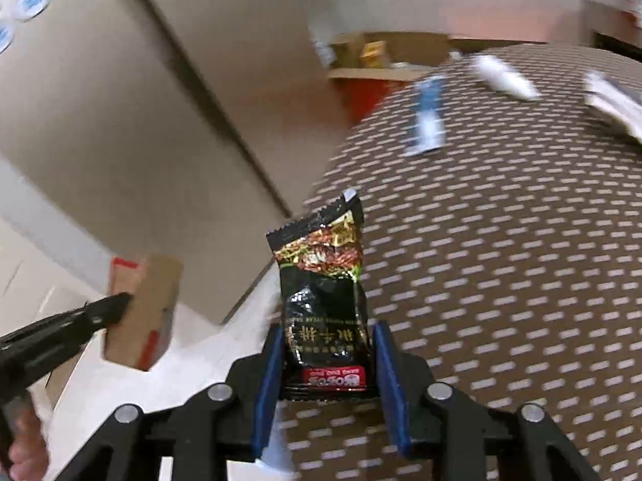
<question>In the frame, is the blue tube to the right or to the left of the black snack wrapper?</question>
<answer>right</answer>
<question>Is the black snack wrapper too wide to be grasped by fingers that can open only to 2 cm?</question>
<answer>yes</answer>
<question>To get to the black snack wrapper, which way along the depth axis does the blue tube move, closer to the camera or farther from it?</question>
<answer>closer</answer>
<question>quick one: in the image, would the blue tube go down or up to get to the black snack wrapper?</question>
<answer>down</answer>
